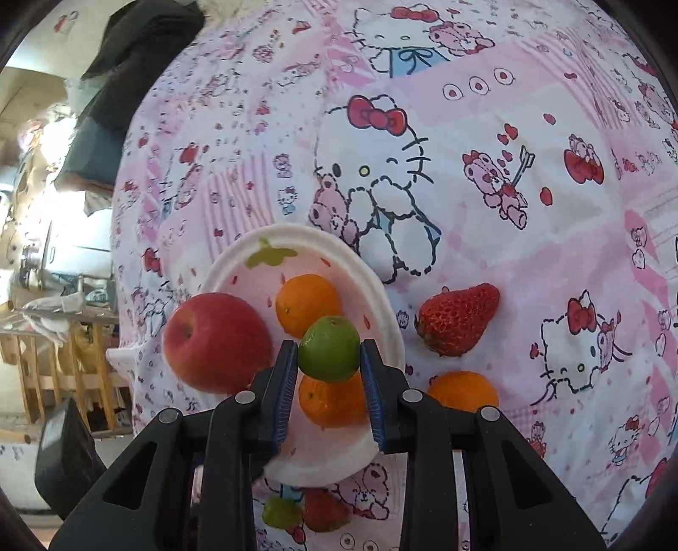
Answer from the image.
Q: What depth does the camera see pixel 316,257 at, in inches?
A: 7.0 inches
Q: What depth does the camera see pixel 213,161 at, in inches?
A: 9.8 inches
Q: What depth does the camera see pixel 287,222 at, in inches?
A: 7.5 inches
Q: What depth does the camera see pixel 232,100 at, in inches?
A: 10.1 inches
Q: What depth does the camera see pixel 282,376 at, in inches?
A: 3.6 inches
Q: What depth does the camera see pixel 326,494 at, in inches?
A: 5.8 inches
